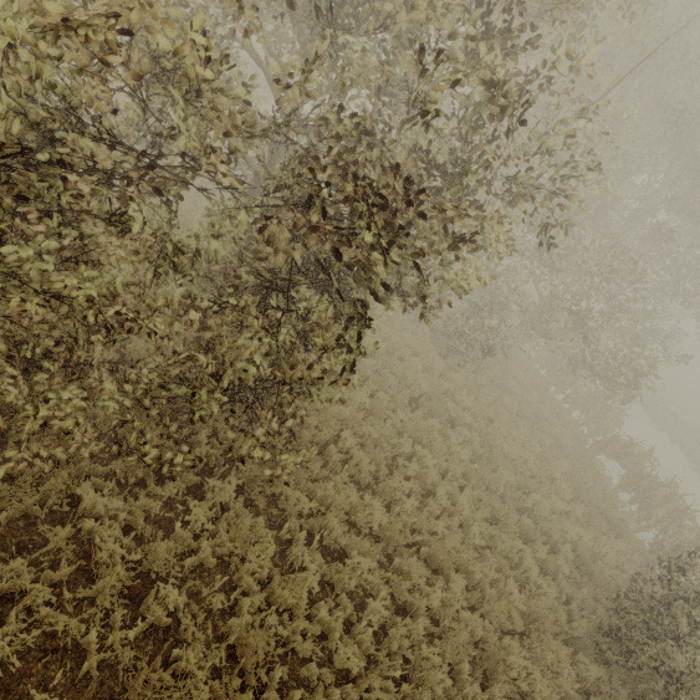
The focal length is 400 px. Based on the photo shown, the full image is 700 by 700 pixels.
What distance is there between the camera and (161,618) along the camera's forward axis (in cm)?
491

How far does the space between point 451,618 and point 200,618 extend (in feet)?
13.7

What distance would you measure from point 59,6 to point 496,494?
459 inches

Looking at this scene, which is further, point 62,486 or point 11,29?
point 62,486

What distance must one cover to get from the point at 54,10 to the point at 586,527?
15.2 meters

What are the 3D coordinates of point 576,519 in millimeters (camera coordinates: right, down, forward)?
(7043, 5215, 12255)

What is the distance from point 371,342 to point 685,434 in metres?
29.4

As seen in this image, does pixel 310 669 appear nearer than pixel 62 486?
No

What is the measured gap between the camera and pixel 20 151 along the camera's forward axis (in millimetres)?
2356

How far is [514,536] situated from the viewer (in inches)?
374

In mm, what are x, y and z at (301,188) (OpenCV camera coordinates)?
(-344, -1172, 2842)

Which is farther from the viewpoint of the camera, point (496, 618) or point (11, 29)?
point (496, 618)

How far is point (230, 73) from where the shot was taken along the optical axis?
3.49 m

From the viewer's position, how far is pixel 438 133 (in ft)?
19.6

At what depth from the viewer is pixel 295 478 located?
7.36 meters

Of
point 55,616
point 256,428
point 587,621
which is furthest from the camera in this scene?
point 587,621

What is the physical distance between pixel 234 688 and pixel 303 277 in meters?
5.01

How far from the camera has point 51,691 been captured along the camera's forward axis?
4.22m

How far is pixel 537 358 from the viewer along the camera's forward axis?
22.3 metres

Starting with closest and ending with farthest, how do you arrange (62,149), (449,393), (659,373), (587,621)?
(62,149), (587,621), (449,393), (659,373)

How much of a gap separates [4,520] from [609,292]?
698 inches

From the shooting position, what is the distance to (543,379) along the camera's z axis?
19612 millimetres

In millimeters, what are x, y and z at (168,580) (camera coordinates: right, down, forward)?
(-2348, 2976, 5407)
